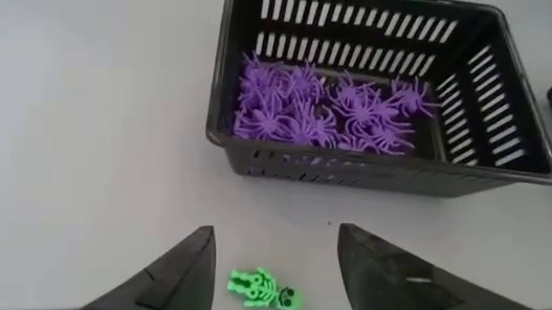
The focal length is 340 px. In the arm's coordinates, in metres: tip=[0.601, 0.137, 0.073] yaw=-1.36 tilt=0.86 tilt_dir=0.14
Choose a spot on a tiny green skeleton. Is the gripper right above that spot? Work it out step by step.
Tiny green skeleton: pixel (263, 291)
Where the gripper would land: (254, 288)
Offset right in the image ≈ 0.005 m
Offset up in the image ≈ -0.001 m
Image right, in the arm's axes = (cos(yaw), sin(yaw)) = (cos(-1.36), sin(-1.36)) = (0.209, -0.978)
Image up, in the arm's axes = (-sin(yaw), cos(yaw)) = (0.978, 0.209)
Move = offset right × image right + offset up × image up = 0.005 × (0.209, -0.978) + (-0.001) × (0.978, 0.209) = (0.000, -0.005) m
Target = tip + move = (0.601, 0.137) + (0.000, -0.005) = (0.601, 0.132) m
Distance to move = √(0.000² + (-0.005)²) = 0.005 m
Lined up (within 0.02 m)? 0.005 < 0.02, so yes
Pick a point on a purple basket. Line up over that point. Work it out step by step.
Purple basket: pixel (382, 100)
Where the gripper would land: (254, 288)
Offset right in the image ≈ 0.085 m
Offset up in the image ≈ 0.119 m
Image right, in the arm's axes = (cos(yaw), sin(yaw)) = (cos(-1.36), sin(-1.36)) = (0.209, -0.978)
Image up, in the arm's axes = (-sin(yaw), cos(yaw)) = (0.978, 0.209)
Move = offset right × image right + offset up × image up = 0.085 × (0.209, -0.978) + 0.119 × (0.978, 0.209) = (0.134, -0.058) m
Target = tip + move = (0.601, 0.137) + (0.134, -0.058) = (0.735, 0.079) m
Distance to move = √(0.134² + (-0.058)²) = 0.146 m
Lined up before moving (within 0.02 m)? 0.146 ≥ 0.02, so no
